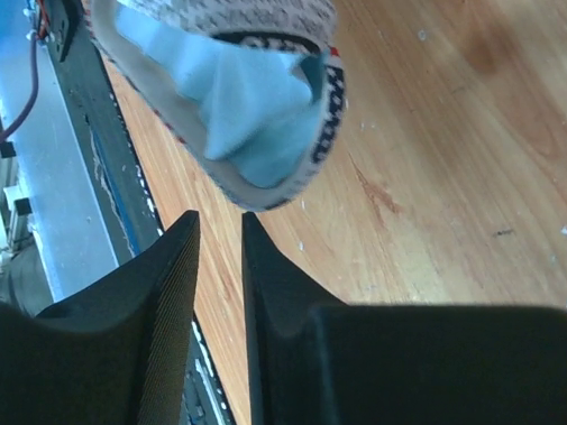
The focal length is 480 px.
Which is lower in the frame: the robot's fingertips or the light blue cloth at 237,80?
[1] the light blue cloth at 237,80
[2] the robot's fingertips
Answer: 2
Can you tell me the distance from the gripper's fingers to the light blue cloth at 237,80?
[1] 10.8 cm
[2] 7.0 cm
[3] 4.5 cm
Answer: 3
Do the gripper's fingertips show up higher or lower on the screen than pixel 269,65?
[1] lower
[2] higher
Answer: 1
